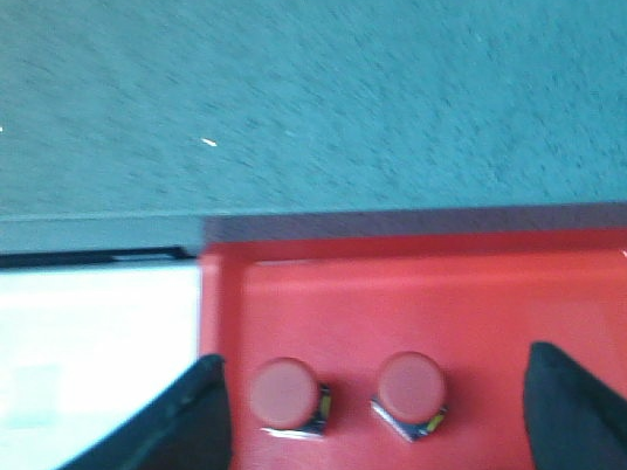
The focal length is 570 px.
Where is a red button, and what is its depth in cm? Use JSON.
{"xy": [284, 388], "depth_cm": 30.5}
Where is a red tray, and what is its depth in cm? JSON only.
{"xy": [339, 304], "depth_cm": 40.3}
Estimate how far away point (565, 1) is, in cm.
39.7
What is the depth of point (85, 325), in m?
0.395
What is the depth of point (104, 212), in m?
0.326
